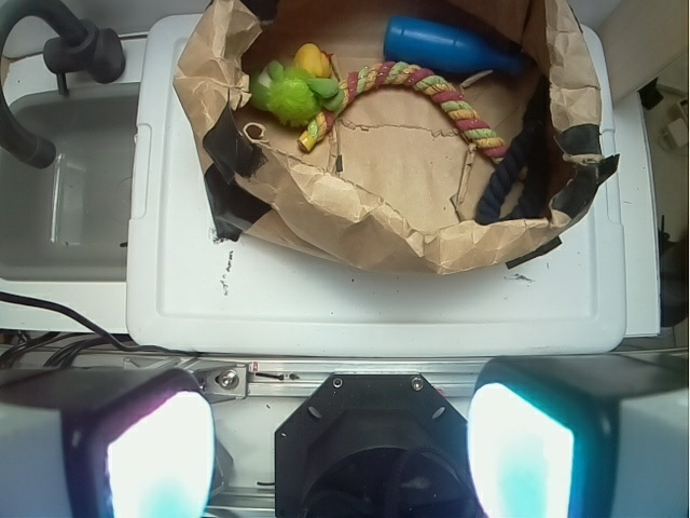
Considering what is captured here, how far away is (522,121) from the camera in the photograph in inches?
10.52

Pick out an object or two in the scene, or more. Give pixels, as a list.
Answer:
- yellow duck (313, 57)
- paper bowl (357, 221)
- green animal (283, 93)

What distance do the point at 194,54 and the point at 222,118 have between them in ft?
0.169

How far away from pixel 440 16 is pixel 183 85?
7.95 inches

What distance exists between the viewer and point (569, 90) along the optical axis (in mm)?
182

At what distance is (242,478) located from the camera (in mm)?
282

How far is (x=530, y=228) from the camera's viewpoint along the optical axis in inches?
7.17

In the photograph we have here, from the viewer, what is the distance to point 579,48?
0.592 ft

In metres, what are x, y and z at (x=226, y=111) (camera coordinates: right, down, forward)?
(-0.053, -0.080, 0.183)

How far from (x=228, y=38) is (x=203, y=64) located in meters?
0.021

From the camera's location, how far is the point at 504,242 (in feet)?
0.606

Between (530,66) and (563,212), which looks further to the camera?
(530,66)

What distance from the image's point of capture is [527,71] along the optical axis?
0.260 metres

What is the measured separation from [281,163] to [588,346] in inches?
10.94

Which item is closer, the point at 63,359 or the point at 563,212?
the point at 563,212

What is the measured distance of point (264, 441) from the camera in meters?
0.284

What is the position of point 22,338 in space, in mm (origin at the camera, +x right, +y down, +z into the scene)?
(-287, 69, 310)
